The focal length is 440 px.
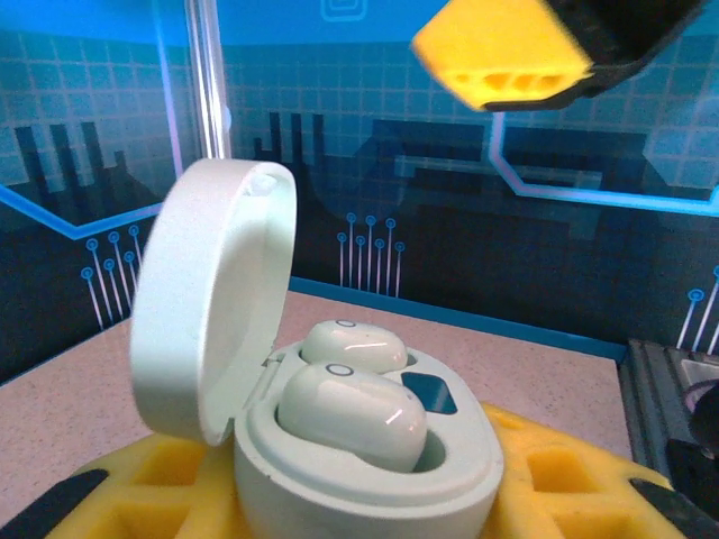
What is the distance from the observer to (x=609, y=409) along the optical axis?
505 mm

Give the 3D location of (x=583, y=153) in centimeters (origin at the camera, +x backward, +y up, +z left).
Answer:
(-58.4, 15.5, -30.2)

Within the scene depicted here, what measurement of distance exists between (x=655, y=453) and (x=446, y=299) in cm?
36.8

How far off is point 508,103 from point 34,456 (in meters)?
0.531

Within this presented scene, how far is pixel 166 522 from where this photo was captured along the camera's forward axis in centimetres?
5.9

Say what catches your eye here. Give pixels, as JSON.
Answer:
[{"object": "open mint green case", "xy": [370, 489]}]

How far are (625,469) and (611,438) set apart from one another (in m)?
0.481

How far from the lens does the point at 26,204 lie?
1.821ft

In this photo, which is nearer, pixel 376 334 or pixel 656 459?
pixel 376 334

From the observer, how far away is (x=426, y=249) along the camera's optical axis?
729 mm

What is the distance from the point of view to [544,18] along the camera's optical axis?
0.518ft

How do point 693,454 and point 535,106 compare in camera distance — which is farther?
point 693,454

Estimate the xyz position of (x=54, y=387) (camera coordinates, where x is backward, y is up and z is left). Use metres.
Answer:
(-0.533, -0.147, 0.376)

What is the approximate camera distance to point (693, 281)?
581mm

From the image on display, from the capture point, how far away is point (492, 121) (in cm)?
61.7

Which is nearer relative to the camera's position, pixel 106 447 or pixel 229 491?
pixel 229 491

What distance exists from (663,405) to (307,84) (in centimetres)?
67.0

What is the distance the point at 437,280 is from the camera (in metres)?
0.739
